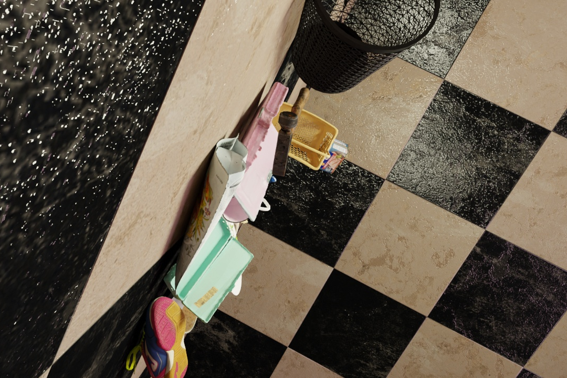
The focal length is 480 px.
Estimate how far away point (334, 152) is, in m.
1.29
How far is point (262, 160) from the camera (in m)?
0.88
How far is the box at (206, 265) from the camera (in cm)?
98.1
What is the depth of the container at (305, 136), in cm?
125.2
